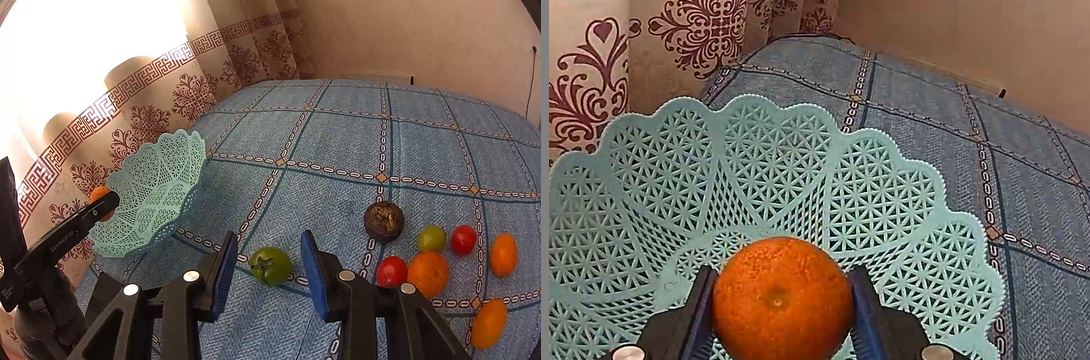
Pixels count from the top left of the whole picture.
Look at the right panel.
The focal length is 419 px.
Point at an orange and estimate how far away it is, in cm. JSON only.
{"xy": [782, 306], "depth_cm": 9.3}
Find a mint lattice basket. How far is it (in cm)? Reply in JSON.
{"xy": [622, 218], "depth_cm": 21.2}
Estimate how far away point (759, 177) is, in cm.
25.9
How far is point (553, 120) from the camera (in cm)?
21.9
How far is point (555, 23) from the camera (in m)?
0.185
